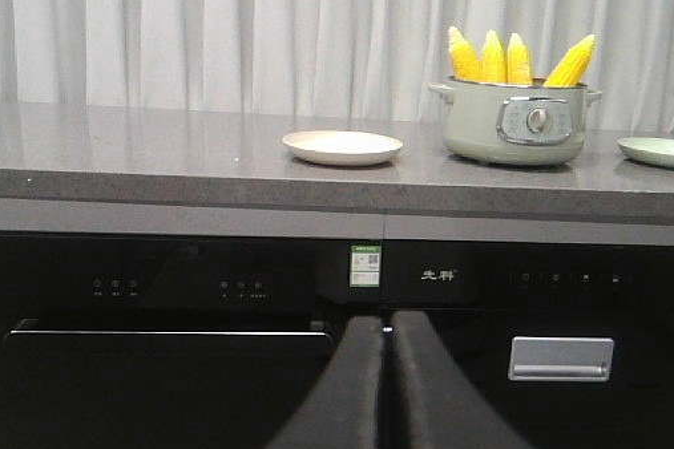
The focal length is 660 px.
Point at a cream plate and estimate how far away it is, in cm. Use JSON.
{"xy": [330, 153], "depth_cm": 97.8}
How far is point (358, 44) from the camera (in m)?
1.511
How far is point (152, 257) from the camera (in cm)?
93.1
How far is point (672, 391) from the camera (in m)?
1.070
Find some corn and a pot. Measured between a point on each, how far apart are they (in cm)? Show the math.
Corn: at (569, 68), depth ≈ 111.3 cm
Pot: at (504, 124), depth ≈ 102.1 cm
Gap in the image plane ≈ 16.3 cm
Depth gap = 111.3 − 102.1 = 9.2 cm
Total distance = √(gap in the image plane² + depth gap²) = √(16.3² + 9.2²) = 18.7 cm
